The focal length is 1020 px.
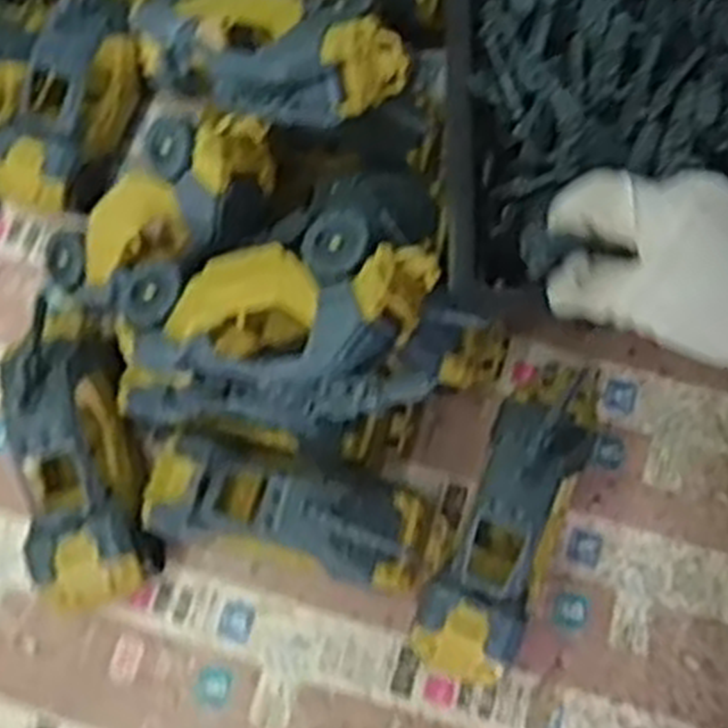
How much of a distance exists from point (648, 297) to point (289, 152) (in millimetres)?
323

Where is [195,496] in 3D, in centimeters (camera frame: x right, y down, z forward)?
(-9.1, 7.0, 61.7)

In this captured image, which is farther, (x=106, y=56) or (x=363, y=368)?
(x=106, y=56)

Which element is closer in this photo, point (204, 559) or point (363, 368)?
point (363, 368)

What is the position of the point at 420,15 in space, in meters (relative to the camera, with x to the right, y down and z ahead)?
(0.037, -0.238, 0.675)

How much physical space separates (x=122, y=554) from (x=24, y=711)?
4.70 inches

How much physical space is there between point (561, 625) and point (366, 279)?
250 mm

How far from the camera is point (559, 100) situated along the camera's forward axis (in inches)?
23.25

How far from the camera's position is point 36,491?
642 mm

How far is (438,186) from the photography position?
2.088ft

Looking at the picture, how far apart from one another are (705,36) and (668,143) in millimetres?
69

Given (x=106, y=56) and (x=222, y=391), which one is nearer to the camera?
(x=222, y=391)

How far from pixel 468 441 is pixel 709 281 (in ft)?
0.902

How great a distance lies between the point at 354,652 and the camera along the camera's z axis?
64.5 cm

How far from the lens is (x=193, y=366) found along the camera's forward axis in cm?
57.9

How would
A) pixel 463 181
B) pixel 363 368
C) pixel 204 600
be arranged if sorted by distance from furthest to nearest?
pixel 204 600 > pixel 463 181 > pixel 363 368

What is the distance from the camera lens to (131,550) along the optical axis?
0.628m

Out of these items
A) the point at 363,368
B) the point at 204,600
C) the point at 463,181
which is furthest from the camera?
the point at 204,600

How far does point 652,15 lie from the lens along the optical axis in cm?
59.7

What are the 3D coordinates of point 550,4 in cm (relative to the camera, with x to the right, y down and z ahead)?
(11.5, -22.3, 60.2)

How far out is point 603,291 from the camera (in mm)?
447

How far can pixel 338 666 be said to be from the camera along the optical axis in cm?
64.5

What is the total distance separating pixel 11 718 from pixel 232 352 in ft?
0.852
